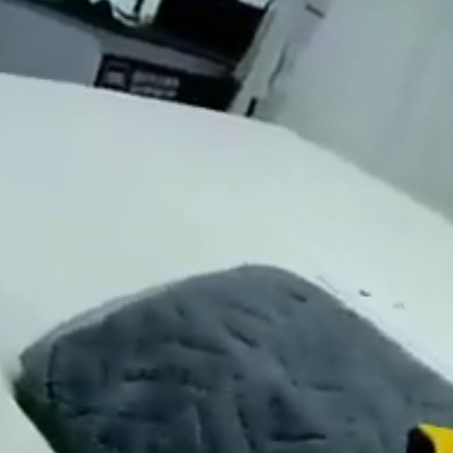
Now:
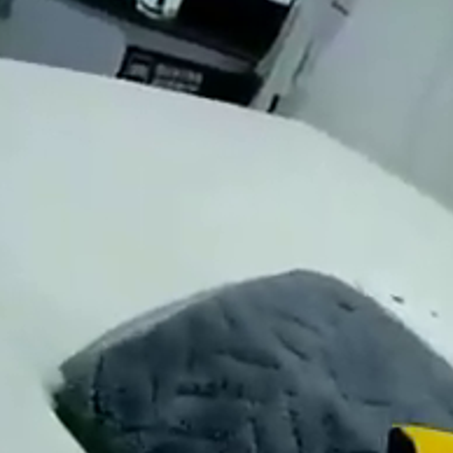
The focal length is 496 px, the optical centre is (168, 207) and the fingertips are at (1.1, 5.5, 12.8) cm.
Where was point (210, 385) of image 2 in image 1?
[155, 370]
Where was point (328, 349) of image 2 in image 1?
[278, 337]
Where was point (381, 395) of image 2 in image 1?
[334, 381]
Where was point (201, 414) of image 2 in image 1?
[149, 398]
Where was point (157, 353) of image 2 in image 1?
[108, 341]
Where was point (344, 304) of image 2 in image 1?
[296, 295]
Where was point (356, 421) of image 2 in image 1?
[304, 405]
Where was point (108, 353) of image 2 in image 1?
[61, 342]
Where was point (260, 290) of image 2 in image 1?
[211, 283]
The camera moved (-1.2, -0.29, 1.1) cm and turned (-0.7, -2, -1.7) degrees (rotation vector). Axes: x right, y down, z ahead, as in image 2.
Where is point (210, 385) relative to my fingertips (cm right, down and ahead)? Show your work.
Match in image 1: (155, 370)
Lens distortion: small
Corrected for the turn = (155, 370) rotated by (0.7, 2, 1.7) degrees = (168, 363)
Shift in x = 168 - 210 = -42 px
Pixels from centre = 168 - 168 = 0 px
Depth = (focal length * move right - pixels from centre * move ahead) / shift = (496 * (-1.2) - 0 * 1.1) / (-42) = (-595.2 - 0) / (-42) = -595.2 / (-42) = 14.2 cm
Right of the camera ≈ 1.3 cm
Down from the camera ≈ 5.4 cm
From the fingertips = (right, down, depth) - fingertips = (1.3, 5.4, 14.2) - (1.1, 5.5, 12.8) = (0.2, -0.1, 1.4) cm
Between the fingers? maybe
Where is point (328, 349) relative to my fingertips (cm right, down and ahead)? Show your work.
Match in image 1: (278, 337)
Lens distortion: too large to triangulate
Depth ≈ 17.4 cm
Right of the camera ≈ 6.0 cm
Down from the camera ≈ 5.3 cm
From the fingertips = (right, down, depth) - fingertips = (6.0, 5.3, 17.4) - (1.1, 5.5, 12.8) = (4.9, -0.2, 4.6) cm
Between the fingers? no
